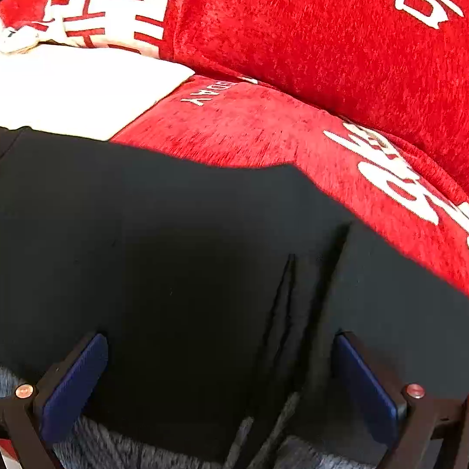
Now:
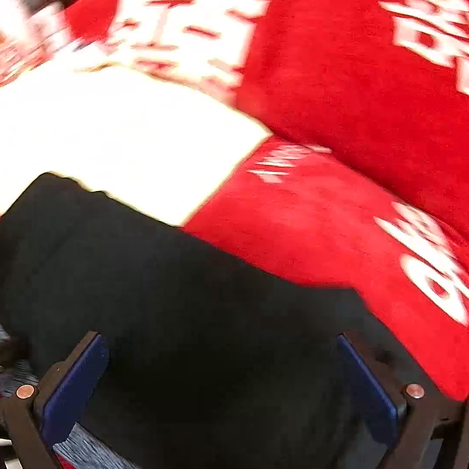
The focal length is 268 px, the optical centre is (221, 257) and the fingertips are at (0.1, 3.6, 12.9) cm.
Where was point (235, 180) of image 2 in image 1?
[160, 107]
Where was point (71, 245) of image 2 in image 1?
out of view
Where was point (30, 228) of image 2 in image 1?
out of view
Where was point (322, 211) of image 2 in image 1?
[255, 121]
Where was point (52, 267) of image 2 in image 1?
out of view
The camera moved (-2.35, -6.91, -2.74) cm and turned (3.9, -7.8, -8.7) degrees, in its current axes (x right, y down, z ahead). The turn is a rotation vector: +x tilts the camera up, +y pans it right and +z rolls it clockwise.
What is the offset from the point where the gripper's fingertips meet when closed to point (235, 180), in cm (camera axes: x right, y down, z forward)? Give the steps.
Same point in image 1: (160, 107)
Lens distortion: too large to triangulate
Depth ~ 31.3 cm
Right of the camera ~ 1.8 cm
Down from the camera ~ -9.4 cm
From the fingertips = (right, down, depth) - fingertips = (1.8, -9.4, 31.3) - (0.1, 3.6, 12.9) = (1.7, -13.0, 18.4) cm
Would the fingertips close on that exact spot? no
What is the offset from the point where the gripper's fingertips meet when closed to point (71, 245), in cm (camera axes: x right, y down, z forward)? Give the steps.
Same point in image 1: out of view, so can't triangulate
Depth ~ 20.0 cm
Right of the camera ~ -12.6 cm
Down from the camera ~ -1.0 cm
From the fingertips = (right, down, depth) - fingertips = (-12.6, -1.0, 20.0) - (0.1, 3.6, 12.9) = (-12.7, -4.6, 7.1) cm
Would the fingertips close on that exact spot? no
